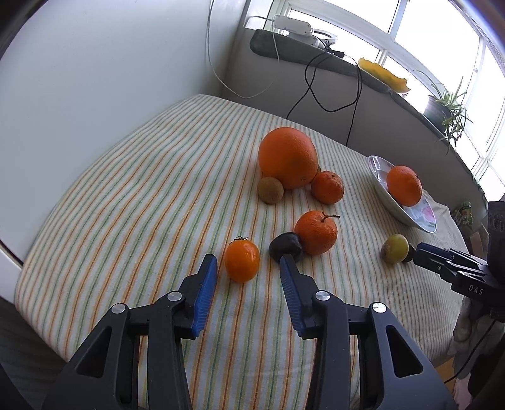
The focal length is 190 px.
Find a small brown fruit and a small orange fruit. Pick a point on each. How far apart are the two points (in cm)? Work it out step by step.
Small brown fruit: at (270, 191), depth: about 18.0 cm
Small orange fruit: at (240, 254), depth: about 12.2 cm
Gap across the image: about 5.2 cm
Depth gap = 18.0 - 12.2 = 5.8 cm
Distance = sqrt(gap across the image^2 + depth gap^2) = sqrt(5.2^2 + 5.8^2) = 7.8 cm
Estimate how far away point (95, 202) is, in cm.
13.2
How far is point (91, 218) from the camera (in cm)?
12.2
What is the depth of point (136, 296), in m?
0.10
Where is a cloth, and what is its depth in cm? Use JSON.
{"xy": [169, 195], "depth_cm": 16.2}
